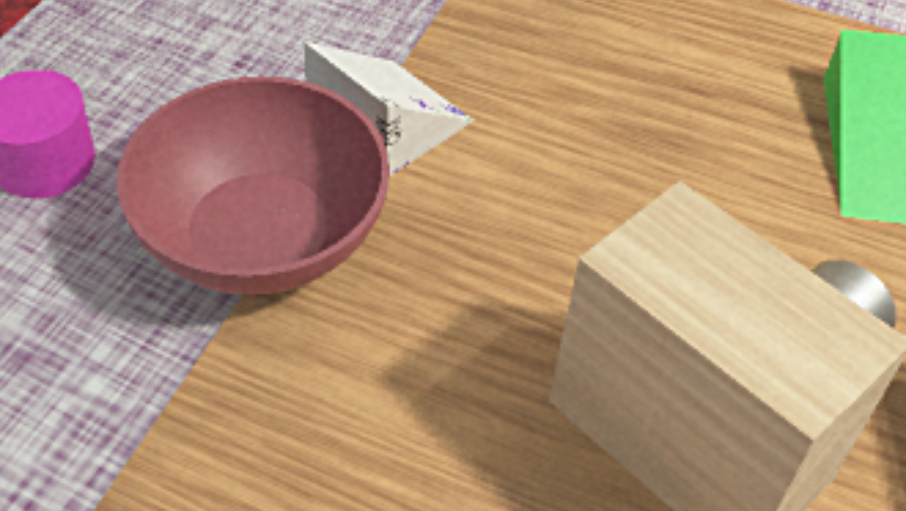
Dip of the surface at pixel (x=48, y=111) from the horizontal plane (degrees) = 0
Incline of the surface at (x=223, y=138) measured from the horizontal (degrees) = 52
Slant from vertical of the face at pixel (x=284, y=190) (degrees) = 88
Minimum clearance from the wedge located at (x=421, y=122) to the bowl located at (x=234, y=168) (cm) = 0.6
